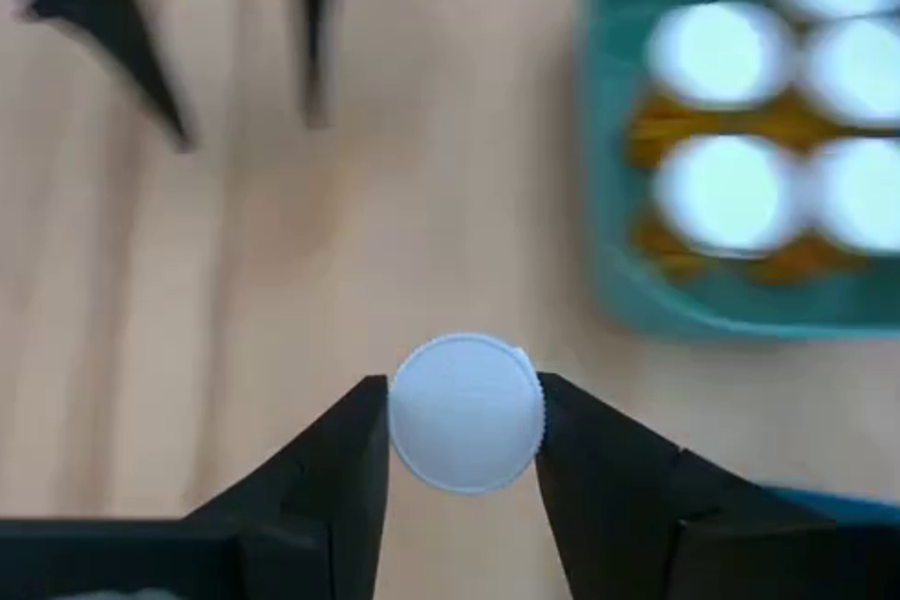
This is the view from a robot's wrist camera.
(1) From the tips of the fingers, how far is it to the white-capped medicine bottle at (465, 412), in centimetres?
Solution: 1.4
